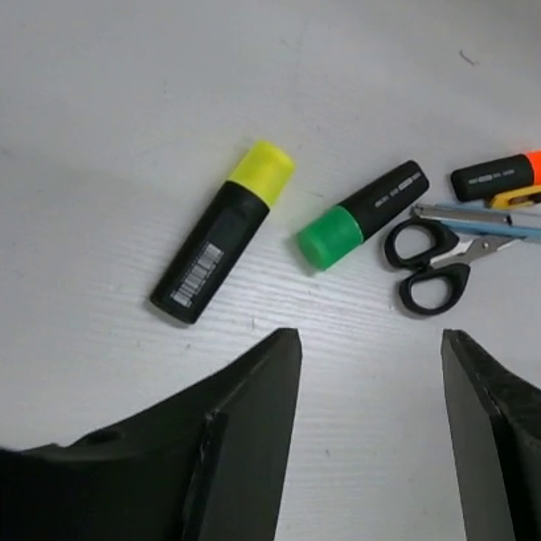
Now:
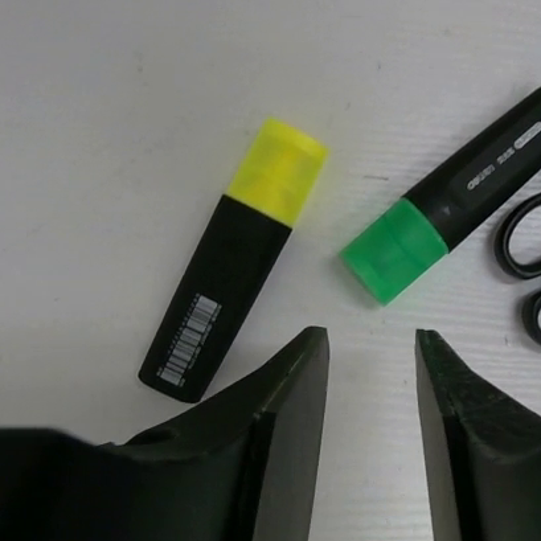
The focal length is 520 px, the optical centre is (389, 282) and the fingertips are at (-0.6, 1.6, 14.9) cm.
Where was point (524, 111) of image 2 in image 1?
[402, 170]
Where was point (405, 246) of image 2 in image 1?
[341, 233]
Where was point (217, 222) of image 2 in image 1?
[221, 197]
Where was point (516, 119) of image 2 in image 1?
[398, 174]
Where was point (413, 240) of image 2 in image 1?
[346, 230]
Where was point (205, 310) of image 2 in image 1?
[212, 254]
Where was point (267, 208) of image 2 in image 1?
[258, 192]
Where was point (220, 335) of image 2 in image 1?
[218, 274]
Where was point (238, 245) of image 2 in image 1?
[237, 213]
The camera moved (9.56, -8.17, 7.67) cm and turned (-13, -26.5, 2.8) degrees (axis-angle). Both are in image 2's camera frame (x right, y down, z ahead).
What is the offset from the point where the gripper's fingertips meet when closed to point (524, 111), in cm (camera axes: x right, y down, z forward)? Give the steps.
In image 1: (402, 170)
Lens distortion: small
Without the rotation = (402, 170) rotated by (13, 26.5, -2.8) degrees = (669, 3)
Disparity in x = 669 - 524 = 145 px
Pixels from centre = 669 - 389 = 280 px
Depth = (focal length · move right - pixels from centre · move ahead) / disparity = (520 · 9.56 - 280 · 7.67) / 145 = (4971.2 - 2147.6) / 145 = 2823.6 / 145 = 19.5 cm
Right of the camera = (x - centre x) · depth / focal length = (524 - 389) · 19.5 / 520 = 5.1 cm
Down from the camera = (y - centre y) · depth / focal length = (111 - 282) · 19.5 / 520 = -6.4 cm
Offset = (right, down, depth) - fingertips = (5.1, -6.4, 19.5) - (-0.6, 1.6, 14.9) = (5.7, -8.0, 4.6) cm
Is that point where the fingertips would close? no
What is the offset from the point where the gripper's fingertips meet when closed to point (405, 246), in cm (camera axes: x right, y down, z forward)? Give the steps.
In image 1: (341, 233)
Lens distortion: small
Without the rotation = (341, 233) rotated by (13, 26.5, -2.8) degrees = (590, 95)
Disparity in x = 590 - 405 = 185 px
Pixels from centre = 590 - 389 = 201 px
Depth = (focal length · move right - pixels from centre · move ahead) / disparity = (520 · 9.56 - 201 · 7.67) / 185 = (4971.2 - 1541.67) / 185 = 3429.53 / 185 = 18.5 cm
Right of the camera = (x - centre x) · depth / focal length = (405 - 389) · 18.5 / 520 = 0.6 cm
Down from the camera = (y - centre y) · depth / focal length = (246 - 282) · 18.5 / 520 = -1.3 cm
Offset = (right, down, depth) - fingertips = (0.6, -1.3, 18.5) - (-0.6, 1.6, 14.9) = (1.2, -2.9, 3.6) cm
Is that point where the fingertips would close? no
